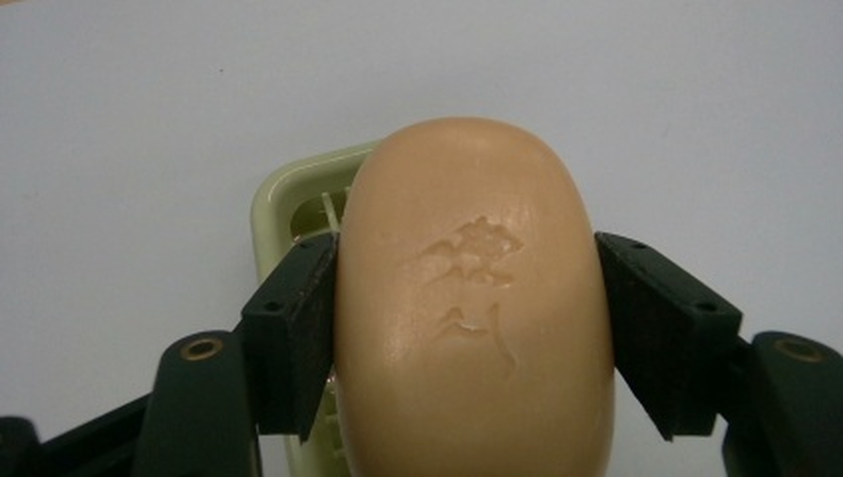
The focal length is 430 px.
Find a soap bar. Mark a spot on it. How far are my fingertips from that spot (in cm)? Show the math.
Where the fingertips would meet: pixel (458, 267), depth ≈ 11.4 cm
Soap bar: pixel (476, 370), depth ≈ 7.2 cm
Forward = object depth - fingertip depth = 7.2 - 11.4 = -4.2 cm
Right of the fingertips ≈ -0.1 cm
Down from the fingertips ≈ 1.5 cm
Total distance = √(forward² + right² + down²) = √((-4.2)² + (-0.1)² + 1.5²) = 4.5 cm
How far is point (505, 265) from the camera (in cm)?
7.8
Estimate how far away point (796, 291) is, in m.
0.16
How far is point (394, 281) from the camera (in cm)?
7.8
